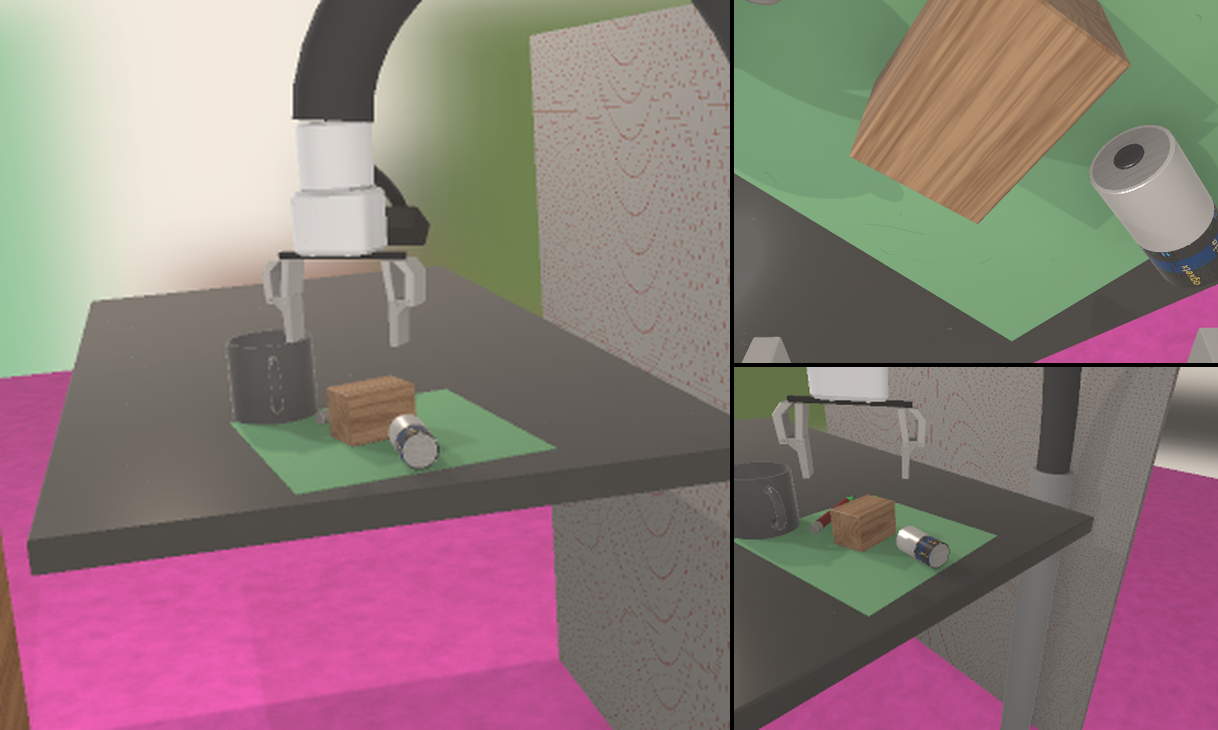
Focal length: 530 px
| measured distance the battery located at (1164, 206) to the block located at (985, 95) | 8.3 centimeters |
| foreground pick, the block located at (985, 95) vs the battery located at (1164, 206) | the block |
| range to pixel (1012, 272) | 25.4 centimeters |
| depth reading for pixel (1049, 119) | 14.6 centimeters |
